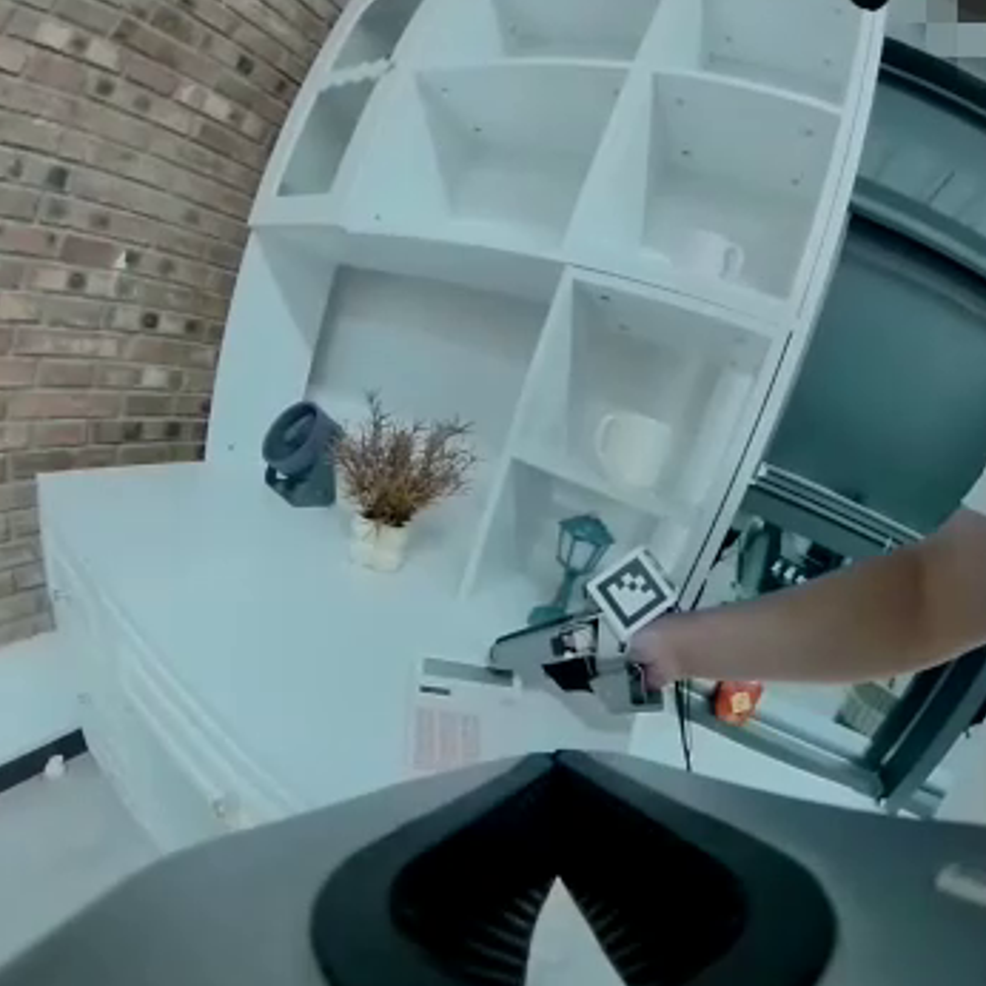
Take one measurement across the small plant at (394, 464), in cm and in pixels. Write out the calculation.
Actual size ≈ 21.6 cm
Edge pixels: (334, 446), (465, 486)
Size in the image = sqrt((465 - 334)^2 + (486 - 446)^2) = 137 px
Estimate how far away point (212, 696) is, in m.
0.342
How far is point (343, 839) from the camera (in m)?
0.066
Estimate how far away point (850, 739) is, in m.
1.210
